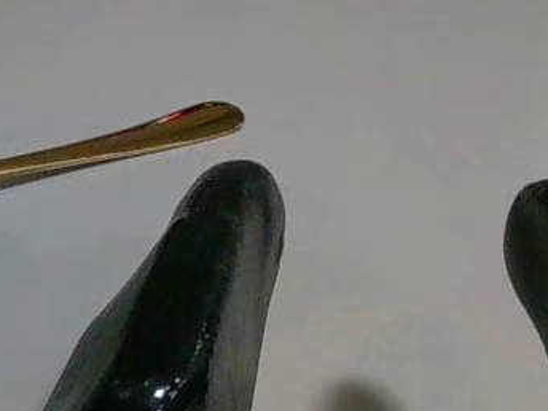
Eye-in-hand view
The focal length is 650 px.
The image puts the surface at (376, 90) at a depth of 248 millimeters.
Straight-line distance, the surface at (446, 101) to the surface at (61, 262): 159 millimeters.
The surface at (61, 262) has a depth from the camera of 155 millimeters.
The surface at (529, 209) has a depth from the camera of 91 millimeters.
The range from the camera to the surface at (220, 101) is 224 millimeters.
Straight-line distance, the surface at (534, 260) to the surface at (140, 107): 153 millimeters.
Looking through the camera, the surface at (140, 107) is about 214 millimeters away.
